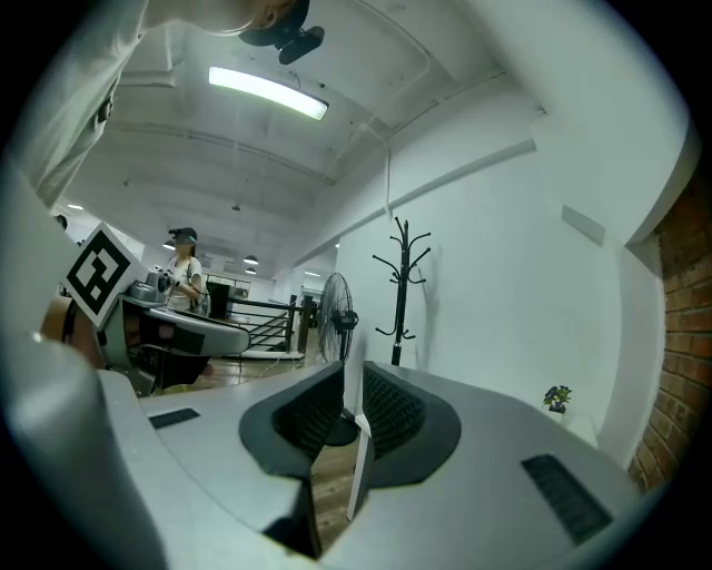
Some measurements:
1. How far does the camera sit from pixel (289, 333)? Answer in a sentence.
The depth of pixel (289, 333) is 3.26 meters.
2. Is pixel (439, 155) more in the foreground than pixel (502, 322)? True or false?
false
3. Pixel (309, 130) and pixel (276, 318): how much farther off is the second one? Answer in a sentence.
Measured from the camera, pixel (276, 318) sits behind pixel (309, 130) by 1.47 meters.
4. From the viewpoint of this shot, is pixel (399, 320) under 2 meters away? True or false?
true
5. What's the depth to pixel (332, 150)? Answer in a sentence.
From the lens, pixel (332, 150) is about 2.23 meters away.
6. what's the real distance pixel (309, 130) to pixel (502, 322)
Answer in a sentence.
The distance from pixel (309, 130) to pixel (502, 322) is 2.97 meters.
